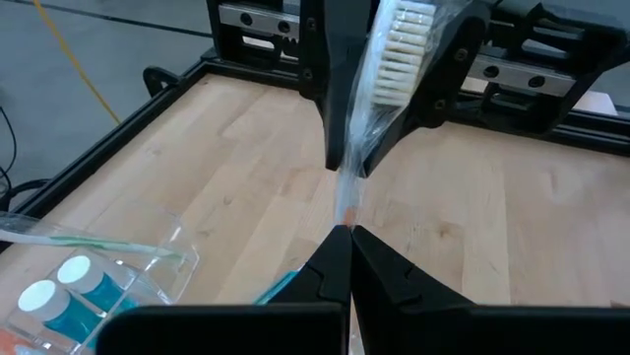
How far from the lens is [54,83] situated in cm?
210.5

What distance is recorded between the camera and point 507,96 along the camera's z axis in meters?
0.157

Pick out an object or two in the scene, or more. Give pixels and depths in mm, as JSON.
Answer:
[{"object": "station", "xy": [94, 281], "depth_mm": 237}]

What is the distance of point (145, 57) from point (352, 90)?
272.7 centimetres

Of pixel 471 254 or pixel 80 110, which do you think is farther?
pixel 80 110

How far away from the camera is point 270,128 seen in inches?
19.50

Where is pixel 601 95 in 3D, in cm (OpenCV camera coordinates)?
(49.7, -14.9, 55.2)

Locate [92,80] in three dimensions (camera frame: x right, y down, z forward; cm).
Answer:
(-152.5, -67.7, 213.4)

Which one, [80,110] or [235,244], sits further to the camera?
[80,110]

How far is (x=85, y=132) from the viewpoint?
1773mm

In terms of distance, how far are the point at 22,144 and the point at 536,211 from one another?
90.38 inches

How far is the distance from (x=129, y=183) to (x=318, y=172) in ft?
0.825

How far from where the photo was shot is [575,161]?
0.444 metres

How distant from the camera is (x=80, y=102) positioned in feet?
6.459

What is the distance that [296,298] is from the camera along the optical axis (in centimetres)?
6.1

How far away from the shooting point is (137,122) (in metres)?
0.488

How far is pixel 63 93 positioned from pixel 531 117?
2.618 m

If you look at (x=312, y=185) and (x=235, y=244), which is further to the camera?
(x=312, y=185)
